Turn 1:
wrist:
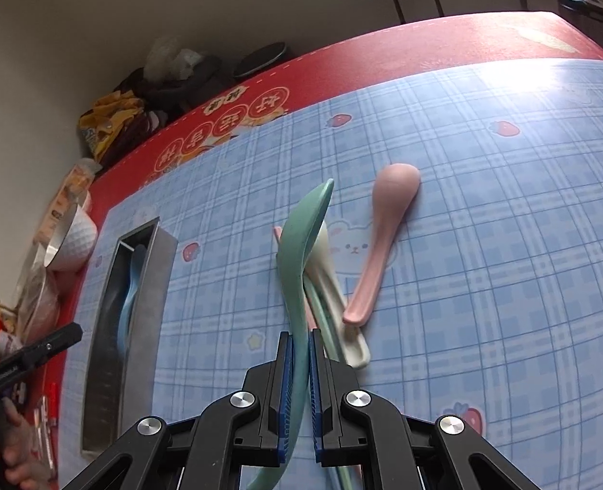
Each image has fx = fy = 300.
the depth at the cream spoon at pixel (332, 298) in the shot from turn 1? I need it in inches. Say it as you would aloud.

Eight inches.

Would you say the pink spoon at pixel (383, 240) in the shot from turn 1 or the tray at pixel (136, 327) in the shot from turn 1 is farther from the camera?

The tray.

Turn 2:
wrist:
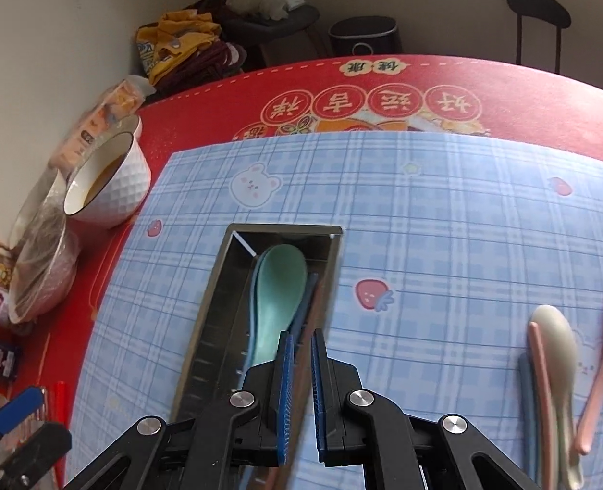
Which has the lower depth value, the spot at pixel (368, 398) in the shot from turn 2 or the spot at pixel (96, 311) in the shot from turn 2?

The spot at pixel (368, 398) in the shot from turn 2.

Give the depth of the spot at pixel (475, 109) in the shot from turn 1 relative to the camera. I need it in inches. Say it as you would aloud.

Ten inches.

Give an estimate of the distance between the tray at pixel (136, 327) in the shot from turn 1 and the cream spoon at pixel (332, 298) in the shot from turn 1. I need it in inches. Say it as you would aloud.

Eight inches.

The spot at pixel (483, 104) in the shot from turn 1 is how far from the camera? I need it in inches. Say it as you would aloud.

Nine inches.

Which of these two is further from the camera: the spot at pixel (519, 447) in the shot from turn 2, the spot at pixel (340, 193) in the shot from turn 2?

The spot at pixel (340, 193) in the shot from turn 2.

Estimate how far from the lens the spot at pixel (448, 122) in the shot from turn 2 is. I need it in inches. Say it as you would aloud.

Eleven inches.

